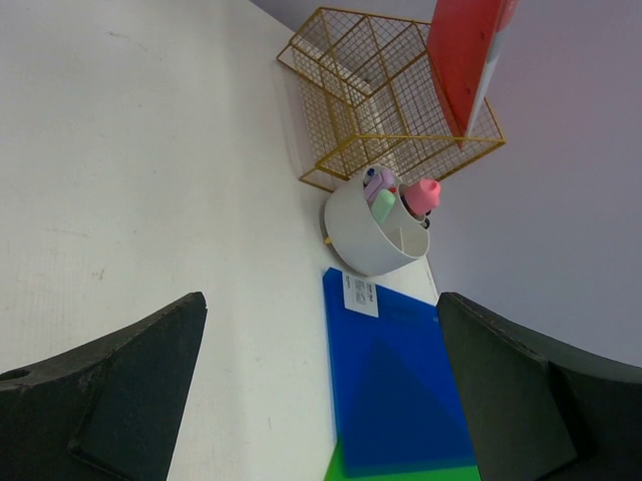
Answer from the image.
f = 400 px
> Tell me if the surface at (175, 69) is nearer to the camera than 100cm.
Yes
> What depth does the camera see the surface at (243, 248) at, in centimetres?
44.8cm
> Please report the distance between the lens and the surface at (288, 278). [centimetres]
48.0cm
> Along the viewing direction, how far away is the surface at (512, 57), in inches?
28.2in
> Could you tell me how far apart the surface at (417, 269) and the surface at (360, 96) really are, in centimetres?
40.4cm
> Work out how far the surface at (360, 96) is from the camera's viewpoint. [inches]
33.9in
